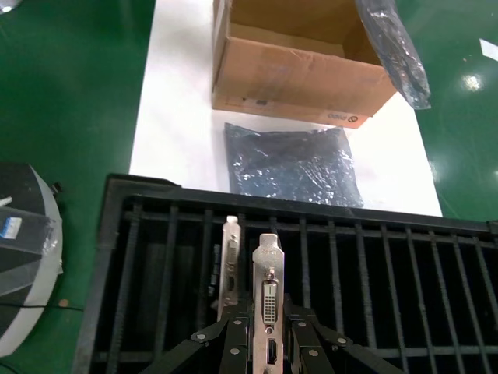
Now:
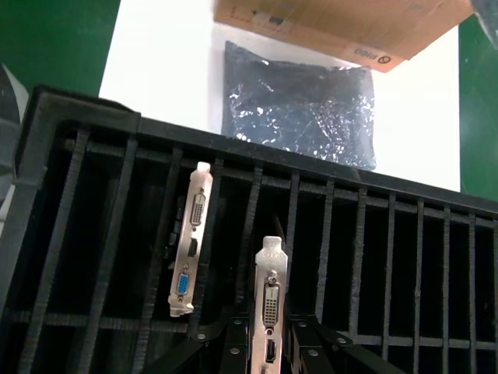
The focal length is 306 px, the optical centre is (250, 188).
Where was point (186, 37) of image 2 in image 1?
[192, 123]
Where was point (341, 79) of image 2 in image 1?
[320, 138]
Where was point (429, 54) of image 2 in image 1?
[387, 110]
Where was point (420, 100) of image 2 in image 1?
[389, 147]
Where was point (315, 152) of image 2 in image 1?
[310, 199]
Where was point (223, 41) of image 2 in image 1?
[222, 123]
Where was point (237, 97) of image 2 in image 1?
[240, 164]
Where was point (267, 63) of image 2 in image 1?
[259, 135]
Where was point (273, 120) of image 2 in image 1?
[271, 178]
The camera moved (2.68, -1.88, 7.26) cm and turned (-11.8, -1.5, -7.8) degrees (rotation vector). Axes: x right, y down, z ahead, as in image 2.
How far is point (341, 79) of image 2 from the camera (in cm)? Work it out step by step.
In image 1: (320, 138)
Lens distortion: small
With the camera's turn undone = (320, 138) rotated by (11.8, 1.5, 7.8) degrees = (344, 81)
Disparity in x = 344 - 341 = 3 px, too small to triangulate
Estimated depth ≈ 45.9 cm
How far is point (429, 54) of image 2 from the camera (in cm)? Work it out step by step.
In image 1: (387, 110)
Lens distortion: small
With the camera's turn undone = (387, 110) rotated by (11.8, 1.5, 7.8) degrees = (422, 59)
Disparity in x = 422 - 429 = -7 px, too small to triangulate
Estimated depth ≈ 55.6 cm
